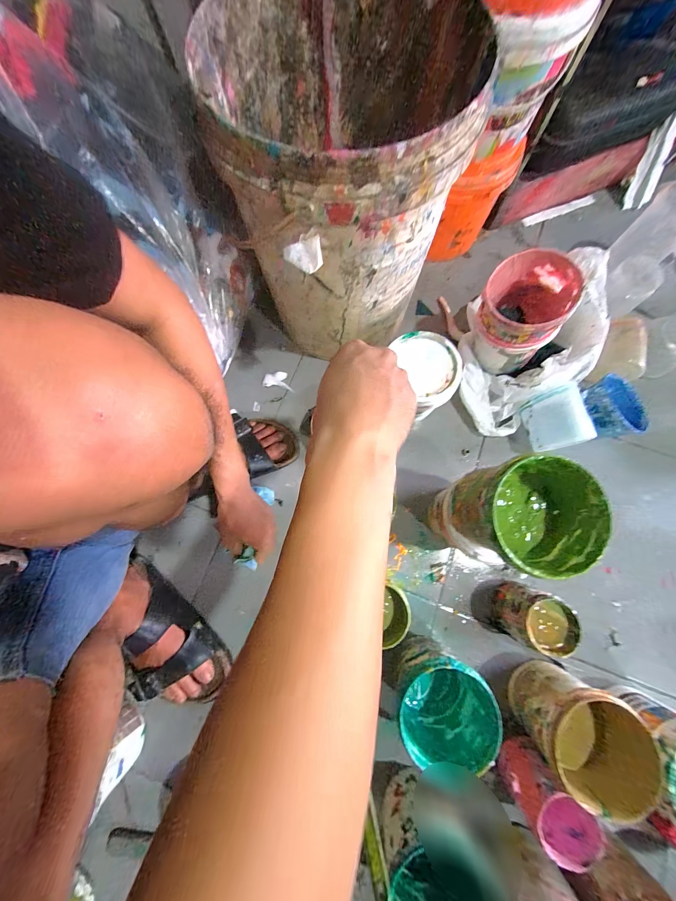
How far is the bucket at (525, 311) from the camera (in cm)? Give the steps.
Endpoints: (566, 255), (481, 368)
Actual size ≈ 24.5 cm
Size in pixels = √((566 - 481)² + (368 - 255)²) = 141 px
Focal length ≈ 300 px
Distance from the camera = focal length · actual size / size in pixels = 300 · 24.5 / 141 = 52.1 cm
